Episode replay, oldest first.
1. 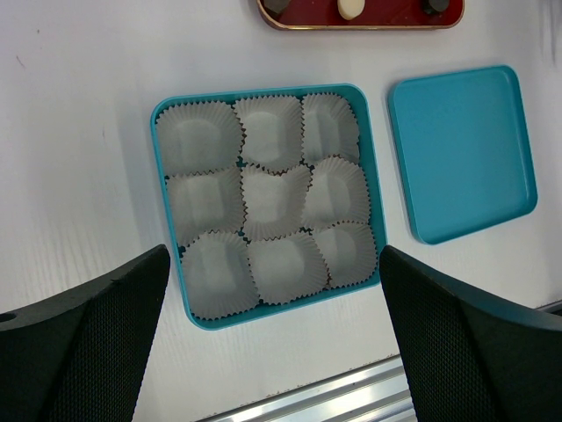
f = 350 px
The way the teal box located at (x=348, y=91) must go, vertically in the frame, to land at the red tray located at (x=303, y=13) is up.
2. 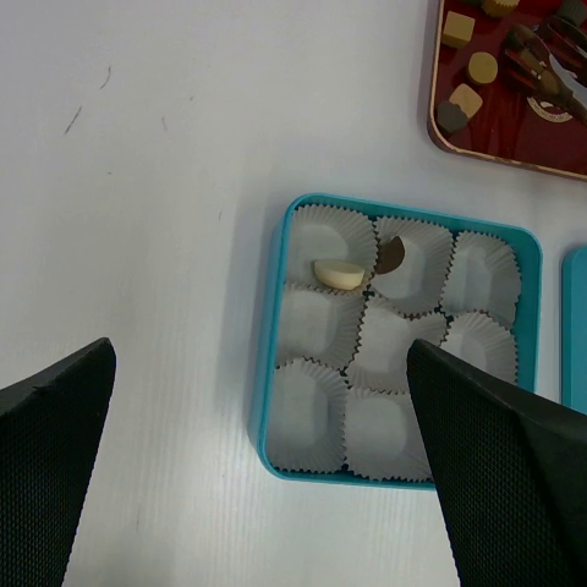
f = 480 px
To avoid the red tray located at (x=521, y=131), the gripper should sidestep left.
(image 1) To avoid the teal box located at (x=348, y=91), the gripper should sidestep left.
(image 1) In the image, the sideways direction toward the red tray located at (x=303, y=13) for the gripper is right.
